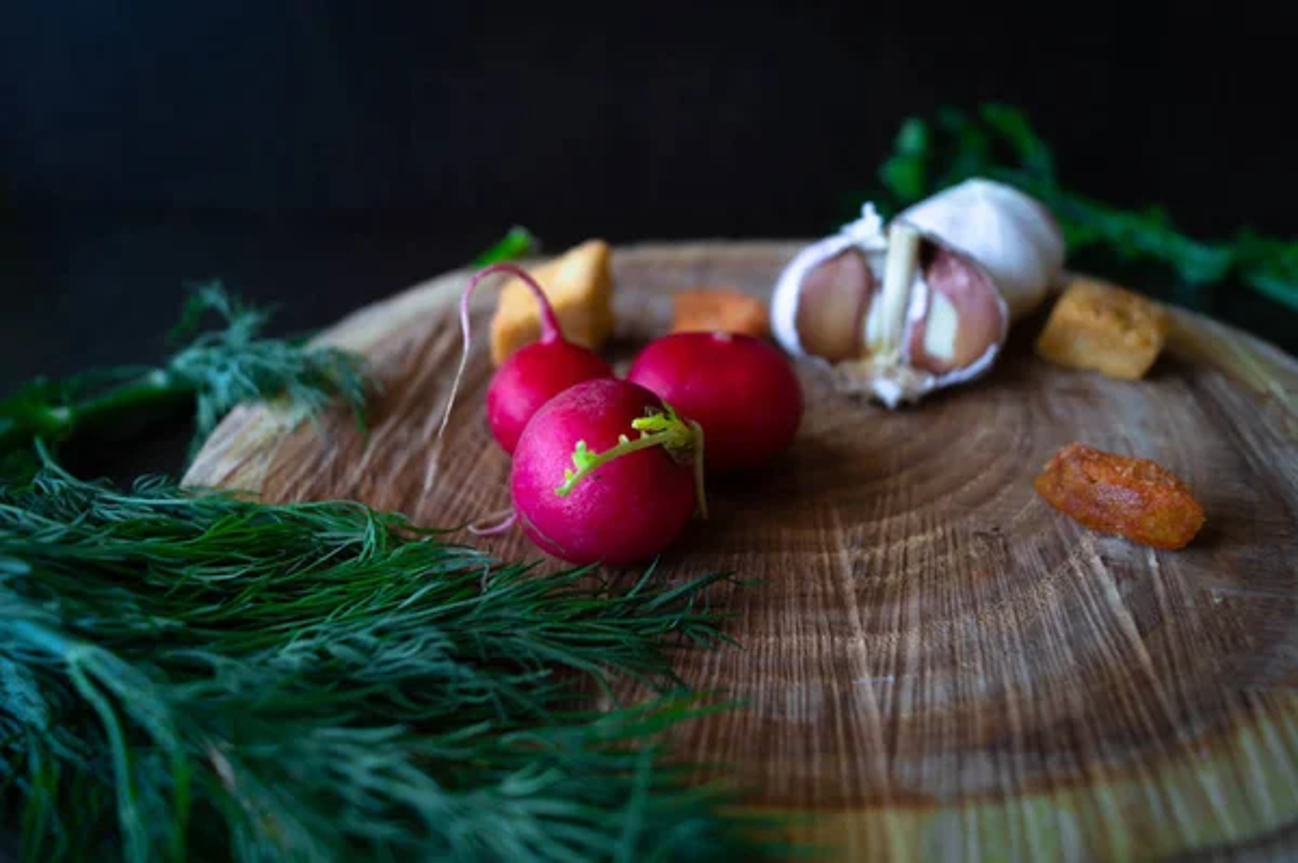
**Question:** Estimate how far from the lens the radish root located at x=468, y=295 is. Use a full sentence.
**Answer:** The range from the camera to the radish root located at x=468, y=295 is 25.4 centimetres.

**Question:** What distance separates the radish root located at x=468, y=295 from the green sprout on radish located at x=650, y=437? Use a full sentence.
**Answer:** In the real scene, the radish root located at x=468, y=295 and the green sprout on radish located at x=650, y=437 are separated by 4.1 centimetres, point to point.

**Question:** Roughly how far is the surface at x=552, y=468 from the red radish located at x=606, y=474 in the actual scene? Use a full sentence.
**Answer:** Between the surface at x=552, y=468 and the red radish located at x=606, y=474, the distance is 0.9 centimetres.

**Question:** distance from camera to the green sprout on radish located at x=650, y=437? Use a full sentence.
**Answer:** From where the picture was taken, the green sprout on radish located at x=650, y=437 is about 23.4 centimetres away.

